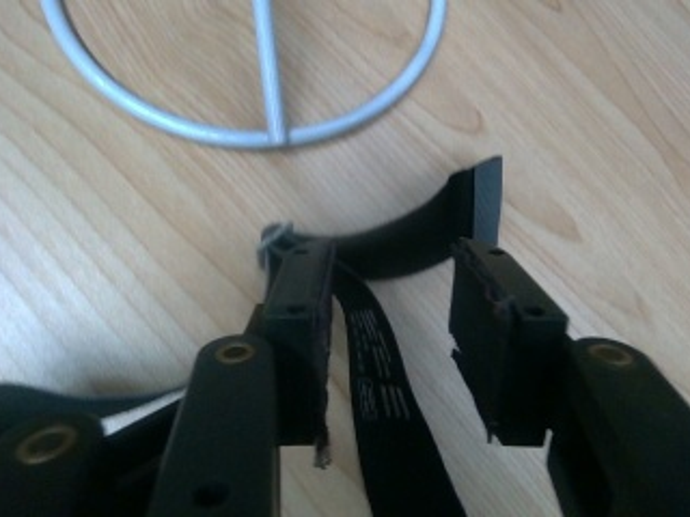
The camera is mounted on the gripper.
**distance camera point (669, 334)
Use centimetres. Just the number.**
16.1

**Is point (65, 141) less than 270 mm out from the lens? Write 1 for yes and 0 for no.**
1

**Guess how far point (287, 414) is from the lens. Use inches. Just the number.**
3.0

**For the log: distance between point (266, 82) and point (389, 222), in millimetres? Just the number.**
57

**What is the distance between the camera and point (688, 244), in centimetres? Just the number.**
17.0

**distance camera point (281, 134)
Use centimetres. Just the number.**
14.3

